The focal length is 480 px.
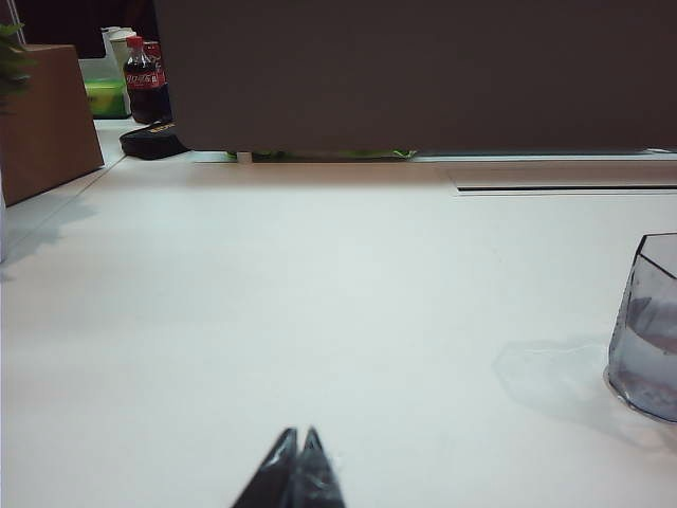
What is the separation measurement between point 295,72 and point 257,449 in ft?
1.943

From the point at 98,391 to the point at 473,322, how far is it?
0.294 meters

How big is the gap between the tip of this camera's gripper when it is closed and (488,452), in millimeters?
236

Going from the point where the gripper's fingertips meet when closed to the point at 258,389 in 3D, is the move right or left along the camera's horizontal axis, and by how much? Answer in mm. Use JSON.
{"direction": "left", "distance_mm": 54}

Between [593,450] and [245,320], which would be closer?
[593,450]

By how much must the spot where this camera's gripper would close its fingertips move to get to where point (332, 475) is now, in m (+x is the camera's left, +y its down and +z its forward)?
(-0.001, 0.090, 0.186)

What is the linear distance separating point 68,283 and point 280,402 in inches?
10.87

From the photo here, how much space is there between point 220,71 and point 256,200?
0.229 metres

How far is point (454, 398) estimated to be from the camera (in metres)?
0.334

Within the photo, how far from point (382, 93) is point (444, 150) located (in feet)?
0.471

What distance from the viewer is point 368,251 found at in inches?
20.82

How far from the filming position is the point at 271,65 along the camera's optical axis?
0.730 meters

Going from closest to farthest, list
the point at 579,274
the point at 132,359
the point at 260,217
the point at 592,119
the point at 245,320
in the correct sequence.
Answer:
1. the point at 132,359
2. the point at 245,320
3. the point at 579,274
4. the point at 260,217
5. the point at 592,119

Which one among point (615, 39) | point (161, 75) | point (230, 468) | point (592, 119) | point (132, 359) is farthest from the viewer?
point (161, 75)

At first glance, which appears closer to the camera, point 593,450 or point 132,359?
point 593,450

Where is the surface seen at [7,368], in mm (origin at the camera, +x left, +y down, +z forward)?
(255, 85, 362)

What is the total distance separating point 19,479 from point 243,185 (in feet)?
1.632

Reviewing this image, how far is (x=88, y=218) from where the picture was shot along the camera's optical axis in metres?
0.608

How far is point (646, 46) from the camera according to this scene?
0.704 meters

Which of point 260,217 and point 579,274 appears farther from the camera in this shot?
point 260,217

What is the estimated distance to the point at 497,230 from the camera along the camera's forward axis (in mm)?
576

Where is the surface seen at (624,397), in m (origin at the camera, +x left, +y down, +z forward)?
(-0.190, 0.097, 0.330)

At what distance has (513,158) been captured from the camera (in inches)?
32.77

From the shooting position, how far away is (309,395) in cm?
33.6

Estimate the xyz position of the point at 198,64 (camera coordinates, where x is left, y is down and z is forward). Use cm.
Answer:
(22.6, -29.0, 73.2)

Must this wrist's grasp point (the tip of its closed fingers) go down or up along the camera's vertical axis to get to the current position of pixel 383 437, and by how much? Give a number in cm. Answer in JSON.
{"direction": "down", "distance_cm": 7.7}

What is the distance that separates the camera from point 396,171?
76.9cm
